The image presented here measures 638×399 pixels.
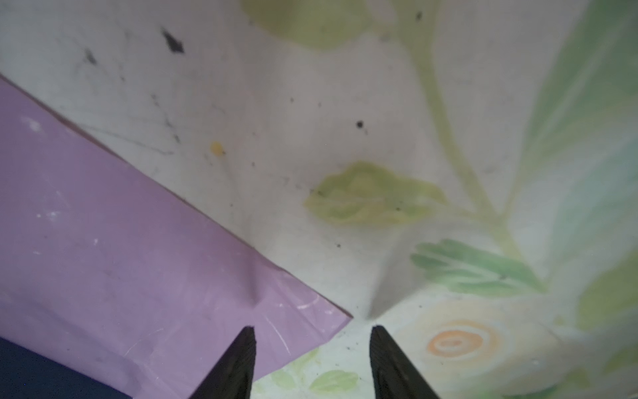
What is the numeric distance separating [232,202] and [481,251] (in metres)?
0.09

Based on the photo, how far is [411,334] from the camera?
0.10 m

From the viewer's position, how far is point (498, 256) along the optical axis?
0.249ft

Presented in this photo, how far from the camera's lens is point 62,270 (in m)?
0.11

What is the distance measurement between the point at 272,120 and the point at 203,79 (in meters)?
0.02

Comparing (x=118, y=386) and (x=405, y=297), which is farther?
(x=118, y=386)

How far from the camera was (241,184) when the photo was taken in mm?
75

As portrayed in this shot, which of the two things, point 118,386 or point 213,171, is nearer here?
point 213,171

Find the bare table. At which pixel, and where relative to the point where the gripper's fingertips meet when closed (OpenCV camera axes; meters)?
[379,120], offset (0.019, -0.073, -0.035)

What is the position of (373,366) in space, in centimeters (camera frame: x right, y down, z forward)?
(2.4, 5.8, 8.9)

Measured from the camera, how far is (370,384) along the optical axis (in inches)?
5.12

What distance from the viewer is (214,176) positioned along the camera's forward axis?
0.07 m

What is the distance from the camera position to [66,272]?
0.372 feet

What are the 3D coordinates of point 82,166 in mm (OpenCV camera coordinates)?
(-82, -15, 79)

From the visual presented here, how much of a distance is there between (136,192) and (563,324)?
6.72 inches

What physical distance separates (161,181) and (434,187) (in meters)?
0.09

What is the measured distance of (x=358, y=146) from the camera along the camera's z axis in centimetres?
6.4

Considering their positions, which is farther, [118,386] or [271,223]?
[118,386]
